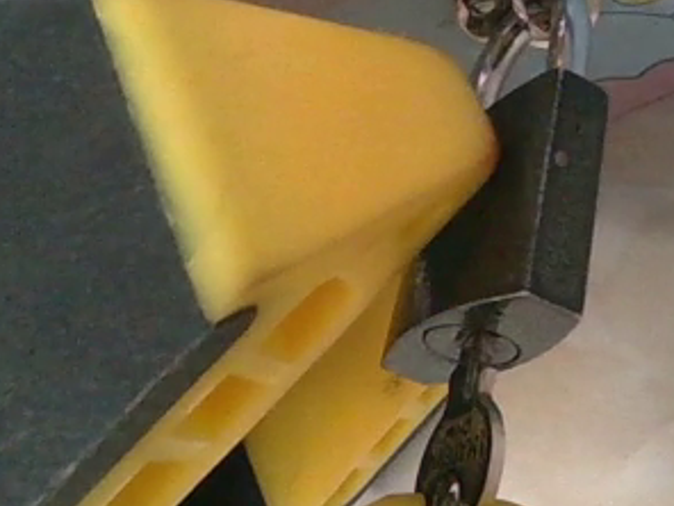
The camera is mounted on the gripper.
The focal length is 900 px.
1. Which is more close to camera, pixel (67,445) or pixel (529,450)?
pixel (67,445)
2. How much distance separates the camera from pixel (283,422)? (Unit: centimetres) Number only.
14.4
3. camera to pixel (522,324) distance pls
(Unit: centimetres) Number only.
9.1
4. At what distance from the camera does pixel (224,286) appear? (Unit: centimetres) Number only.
7.2
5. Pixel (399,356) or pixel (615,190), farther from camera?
pixel (615,190)
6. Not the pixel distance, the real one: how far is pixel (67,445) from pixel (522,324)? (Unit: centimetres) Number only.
4.5
